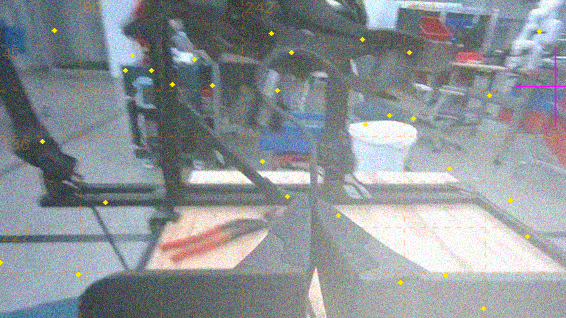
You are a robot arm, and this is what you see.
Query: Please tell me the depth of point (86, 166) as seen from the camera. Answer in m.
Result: 2.45 meters from the camera.
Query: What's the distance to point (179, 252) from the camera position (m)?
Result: The camera is 0.48 meters from point (179, 252).
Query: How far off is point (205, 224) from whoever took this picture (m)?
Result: The depth is 0.57 meters.
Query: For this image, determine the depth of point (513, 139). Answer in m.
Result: 2.98 meters, roughly.
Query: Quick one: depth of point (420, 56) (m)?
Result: The camera is 0.19 meters from point (420, 56).
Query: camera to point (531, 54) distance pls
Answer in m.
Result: I'd say 2.68 meters.
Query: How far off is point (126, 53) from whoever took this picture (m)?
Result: Around 5.00 meters.
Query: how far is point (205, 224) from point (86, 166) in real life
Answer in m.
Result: Approximately 2.43 meters.
